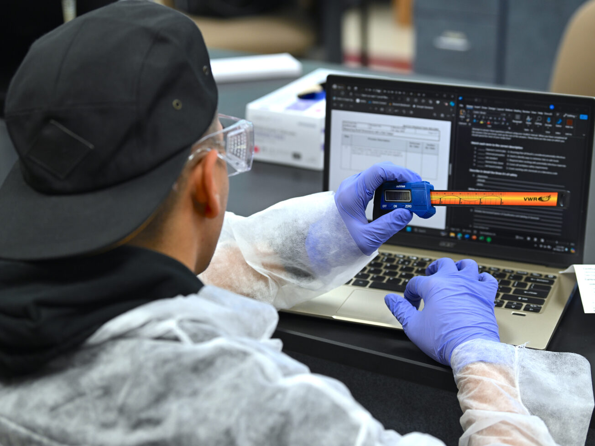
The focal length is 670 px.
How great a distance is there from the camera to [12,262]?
0.59m

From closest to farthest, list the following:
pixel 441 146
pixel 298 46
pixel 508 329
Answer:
pixel 508 329 → pixel 441 146 → pixel 298 46

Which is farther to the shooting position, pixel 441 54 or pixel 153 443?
pixel 441 54

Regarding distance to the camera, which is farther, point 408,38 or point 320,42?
point 408,38

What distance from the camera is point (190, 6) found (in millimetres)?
3025

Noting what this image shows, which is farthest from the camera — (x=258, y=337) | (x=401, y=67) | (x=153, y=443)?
(x=401, y=67)

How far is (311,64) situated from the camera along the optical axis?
2078 mm

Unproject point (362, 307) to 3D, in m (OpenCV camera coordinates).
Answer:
(0.09, 0.12, 0.95)

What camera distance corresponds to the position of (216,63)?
196 centimetres

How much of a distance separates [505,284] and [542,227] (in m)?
0.12

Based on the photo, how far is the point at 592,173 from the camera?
1.35 meters

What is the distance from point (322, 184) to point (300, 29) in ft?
6.77

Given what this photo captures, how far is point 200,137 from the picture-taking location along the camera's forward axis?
0.65 meters

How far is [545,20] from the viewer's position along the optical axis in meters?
2.88

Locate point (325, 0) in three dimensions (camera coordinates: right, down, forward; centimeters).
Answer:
(13, -105, 313)

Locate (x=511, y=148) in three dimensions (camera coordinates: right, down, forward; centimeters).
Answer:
(33, -11, 102)

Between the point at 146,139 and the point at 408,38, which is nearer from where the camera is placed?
the point at 146,139

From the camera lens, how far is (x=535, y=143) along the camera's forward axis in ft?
3.32

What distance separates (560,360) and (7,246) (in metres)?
0.63

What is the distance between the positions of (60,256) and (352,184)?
0.48 meters

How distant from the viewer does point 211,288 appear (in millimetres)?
655

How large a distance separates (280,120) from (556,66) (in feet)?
3.20

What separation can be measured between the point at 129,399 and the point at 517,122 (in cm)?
73
